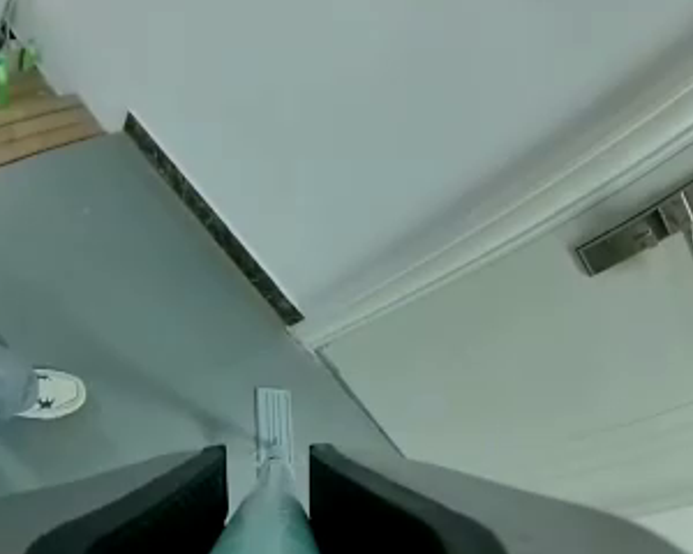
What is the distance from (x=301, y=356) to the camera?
1.220 meters

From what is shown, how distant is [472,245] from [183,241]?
0.910 meters

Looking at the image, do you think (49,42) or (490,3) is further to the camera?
(49,42)

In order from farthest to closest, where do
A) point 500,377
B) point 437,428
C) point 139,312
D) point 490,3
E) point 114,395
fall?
1. point 437,428
2. point 500,377
3. point 139,312
4. point 114,395
5. point 490,3

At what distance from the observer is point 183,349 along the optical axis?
94.7 centimetres

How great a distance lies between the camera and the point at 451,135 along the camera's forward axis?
787 mm

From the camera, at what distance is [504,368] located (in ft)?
3.318

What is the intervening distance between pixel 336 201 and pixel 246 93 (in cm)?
42.7

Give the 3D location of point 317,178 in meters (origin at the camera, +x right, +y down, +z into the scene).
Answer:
(-0.077, -0.284, 0.987)

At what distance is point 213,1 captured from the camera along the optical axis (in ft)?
2.666

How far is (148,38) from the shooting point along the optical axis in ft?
3.094

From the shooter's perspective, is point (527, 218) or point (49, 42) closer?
point (527, 218)

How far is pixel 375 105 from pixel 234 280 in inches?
29.09

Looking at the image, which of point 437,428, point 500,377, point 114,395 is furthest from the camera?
point 437,428

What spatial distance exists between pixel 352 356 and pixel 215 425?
1.790ft

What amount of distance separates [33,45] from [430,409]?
258.4 centimetres

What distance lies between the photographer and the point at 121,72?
1063mm

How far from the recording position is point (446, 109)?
763 millimetres

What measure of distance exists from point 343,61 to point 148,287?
85.4cm

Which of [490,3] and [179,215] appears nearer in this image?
[490,3]

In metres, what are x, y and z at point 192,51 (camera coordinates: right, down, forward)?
(-0.460, -0.731, 0.920)

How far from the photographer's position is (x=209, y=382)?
95.4cm

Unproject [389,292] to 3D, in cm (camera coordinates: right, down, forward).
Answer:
(12.8, 4.5, 106.1)
